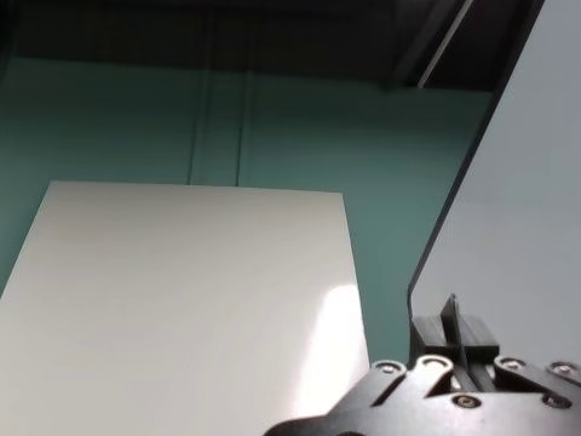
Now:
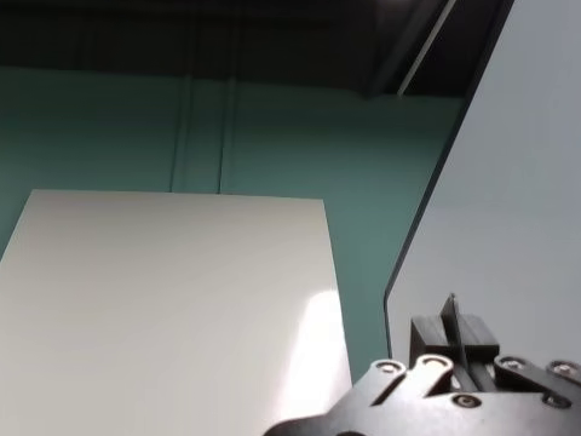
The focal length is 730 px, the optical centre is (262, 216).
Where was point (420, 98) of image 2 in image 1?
[443, 91]
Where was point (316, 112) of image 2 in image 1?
[335, 105]
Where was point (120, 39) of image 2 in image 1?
[138, 31]
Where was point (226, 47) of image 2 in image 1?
[245, 40]
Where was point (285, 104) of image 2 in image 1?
[303, 97]
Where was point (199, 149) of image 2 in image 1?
[217, 142]
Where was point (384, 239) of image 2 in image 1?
[403, 233]
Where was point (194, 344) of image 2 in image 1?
[212, 337]
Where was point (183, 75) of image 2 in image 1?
[201, 68]
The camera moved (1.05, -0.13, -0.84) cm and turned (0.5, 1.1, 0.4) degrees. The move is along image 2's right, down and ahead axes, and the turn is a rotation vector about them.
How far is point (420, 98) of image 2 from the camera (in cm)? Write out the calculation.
In image 1: (443, 91)
Lens distortion: small
With the camera's turn undone = (443, 91) rotated by (-0.5, -1.1, -0.4) degrees = (427, 97)
Shift in x = 427 - 420 = 7 px, too small to triangulate
Depth by eye: about 234.9 cm
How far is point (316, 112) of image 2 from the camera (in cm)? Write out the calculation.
In image 1: (335, 105)
Lens distortion: small
With the camera's turn undone = (335, 105) rotated by (-0.5, -1.1, -0.4) degrees = (320, 111)
Shift in x = 320 - 316 = 4 px, too small to triangulate
Depth by eye: about 226.5 cm
